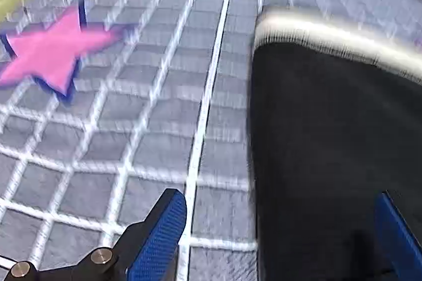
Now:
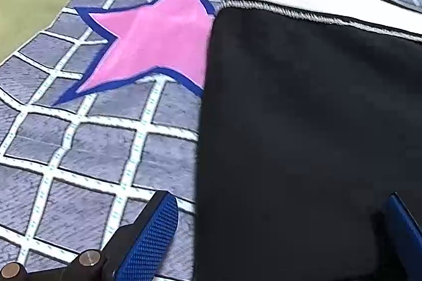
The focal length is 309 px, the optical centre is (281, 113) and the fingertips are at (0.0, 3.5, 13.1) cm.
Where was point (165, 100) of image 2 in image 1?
[27, 104]
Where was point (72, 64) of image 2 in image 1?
out of view
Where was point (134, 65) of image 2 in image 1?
[16, 76]
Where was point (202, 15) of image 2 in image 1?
[77, 34]
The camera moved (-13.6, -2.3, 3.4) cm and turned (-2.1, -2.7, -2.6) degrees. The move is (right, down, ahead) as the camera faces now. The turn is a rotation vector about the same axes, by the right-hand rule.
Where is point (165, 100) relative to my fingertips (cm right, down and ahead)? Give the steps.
Same point in image 1: (27, 104)
Lens distortion: too large to triangulate
Depth by eye ≈ 16.9 cm
Right of the camera ≈ -6.7 cm
Down from the camera ≈ -0.7 cm
From the fingertips = (right, down, depth) - fingertips = (-6.7, -0.7, 16.9) - (0.0, 3.5, 13.1) = (-6.7, -4.2, 3.8) cm
Between the fingers? no
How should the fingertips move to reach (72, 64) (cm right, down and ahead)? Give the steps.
Same point in image 1: out of view, so can't triangulate
Depth by eye ≈ 17.4 cm
Right of the camera ≈ -14.3 cm
Down from the camera ≈ -3.3 cm
From the fingertips = (right, down, depth) - fingertips = (-14.3, -3.3, 17.4) - (0.0, 3.5, 13.1) = (-14.3, -6.8, 4.3) cm
Between the fingers? no
